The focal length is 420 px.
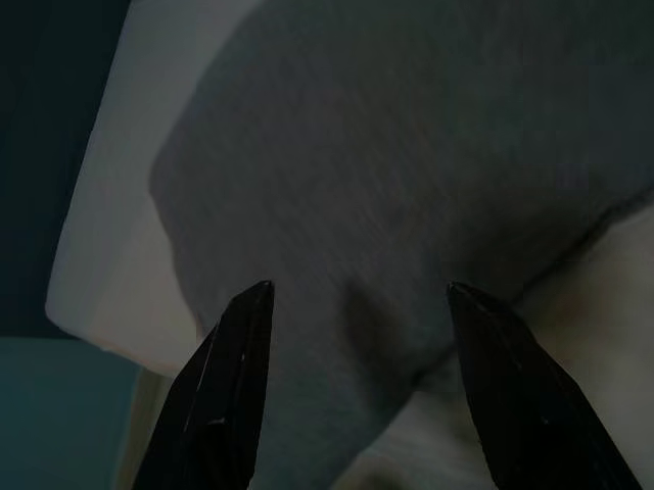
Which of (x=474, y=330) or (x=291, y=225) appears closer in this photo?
(x=474, y=330)

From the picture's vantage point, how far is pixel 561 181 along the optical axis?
13.0 centimetres

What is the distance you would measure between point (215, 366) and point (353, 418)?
0.107 m

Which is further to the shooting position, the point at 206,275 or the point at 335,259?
the point at 206,275

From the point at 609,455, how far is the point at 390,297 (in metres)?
0.090

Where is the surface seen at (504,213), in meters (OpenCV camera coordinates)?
(0.058, -0.009, 0.135)

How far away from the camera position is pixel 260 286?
10.4cm

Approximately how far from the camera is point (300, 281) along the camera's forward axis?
17.6cm

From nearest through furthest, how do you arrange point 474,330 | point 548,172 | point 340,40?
point 474,330
point 548,172
point 340,40

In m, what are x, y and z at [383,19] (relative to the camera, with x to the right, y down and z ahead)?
(0.023, -0.089, 0.167)

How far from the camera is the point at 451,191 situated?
14.2 cm

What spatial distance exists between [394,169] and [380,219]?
19 mm

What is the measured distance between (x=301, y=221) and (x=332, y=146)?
34 mm

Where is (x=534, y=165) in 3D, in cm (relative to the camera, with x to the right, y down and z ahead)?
(6.7, -2.4, 13.2)

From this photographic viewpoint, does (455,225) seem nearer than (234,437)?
No

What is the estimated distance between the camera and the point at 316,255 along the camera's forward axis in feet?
0.563

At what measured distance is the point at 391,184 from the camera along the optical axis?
154mm

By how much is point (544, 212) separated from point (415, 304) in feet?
0.170

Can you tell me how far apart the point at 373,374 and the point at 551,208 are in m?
0.086

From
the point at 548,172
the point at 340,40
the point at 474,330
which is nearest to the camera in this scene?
the point at 474,330

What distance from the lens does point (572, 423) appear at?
0.068 m

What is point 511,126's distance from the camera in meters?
0.135

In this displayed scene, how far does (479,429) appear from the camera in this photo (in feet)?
0.290
